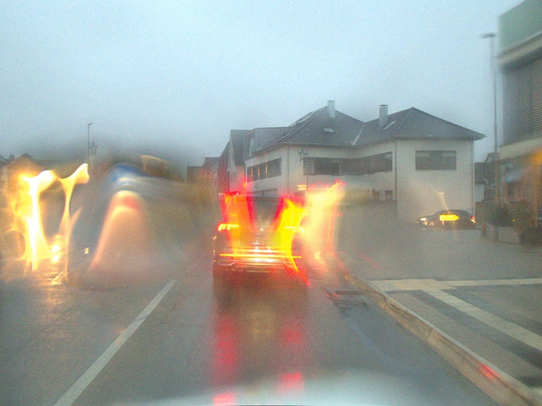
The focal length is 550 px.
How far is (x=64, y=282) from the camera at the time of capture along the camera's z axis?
10169 mm

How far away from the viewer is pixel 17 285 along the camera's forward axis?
9.45 meters

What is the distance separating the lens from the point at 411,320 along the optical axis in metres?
7.11

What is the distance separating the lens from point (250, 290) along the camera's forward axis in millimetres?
9452

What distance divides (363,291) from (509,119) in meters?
12.7

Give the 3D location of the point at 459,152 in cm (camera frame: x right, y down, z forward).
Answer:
(1708, -439, 4977)

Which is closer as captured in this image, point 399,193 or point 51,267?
point 51,267

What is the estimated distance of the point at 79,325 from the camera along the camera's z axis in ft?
21.9

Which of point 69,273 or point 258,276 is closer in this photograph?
point 258,276

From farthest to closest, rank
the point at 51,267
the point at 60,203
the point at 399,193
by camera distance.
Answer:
the point at 399,193
the point at 60,203
the point at 51,267

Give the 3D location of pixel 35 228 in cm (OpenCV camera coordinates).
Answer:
(-1196, 125, 2771)

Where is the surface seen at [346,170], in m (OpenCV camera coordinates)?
(7.82, -3.27, 56.73)

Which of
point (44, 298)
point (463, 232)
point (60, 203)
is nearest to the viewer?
point (44, 298)

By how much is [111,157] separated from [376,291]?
5.63 m

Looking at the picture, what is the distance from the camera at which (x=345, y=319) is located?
7.22 meters

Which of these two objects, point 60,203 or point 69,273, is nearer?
point 69,273

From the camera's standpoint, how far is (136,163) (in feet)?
35.3

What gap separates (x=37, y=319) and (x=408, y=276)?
6.20 meters

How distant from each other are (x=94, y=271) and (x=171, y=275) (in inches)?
61.6

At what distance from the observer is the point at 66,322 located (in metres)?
6.77

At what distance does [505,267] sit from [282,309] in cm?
585

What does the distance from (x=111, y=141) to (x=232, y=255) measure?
3.42 m

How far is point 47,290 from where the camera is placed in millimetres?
9017
